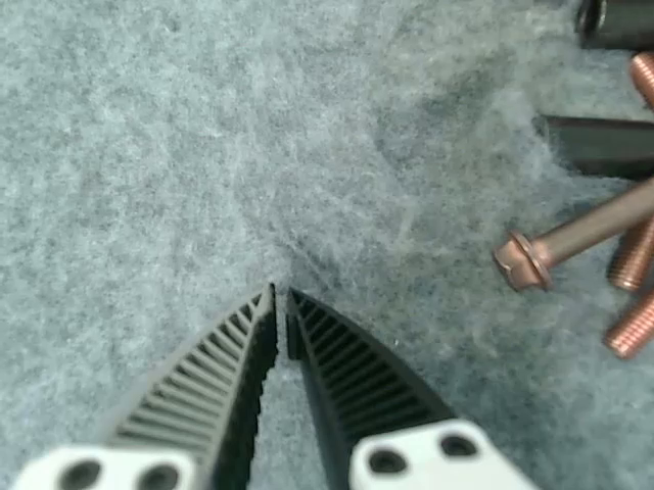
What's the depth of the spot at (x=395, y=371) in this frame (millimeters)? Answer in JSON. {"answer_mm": 95}
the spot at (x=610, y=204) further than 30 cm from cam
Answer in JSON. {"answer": false}
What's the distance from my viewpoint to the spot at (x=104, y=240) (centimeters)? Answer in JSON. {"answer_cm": 15.2}
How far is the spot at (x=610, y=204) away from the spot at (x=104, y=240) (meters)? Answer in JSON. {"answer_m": 0.153}
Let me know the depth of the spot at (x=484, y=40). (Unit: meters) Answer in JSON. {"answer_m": 0.156}
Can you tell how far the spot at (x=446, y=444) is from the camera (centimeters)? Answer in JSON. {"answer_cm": 7.5}
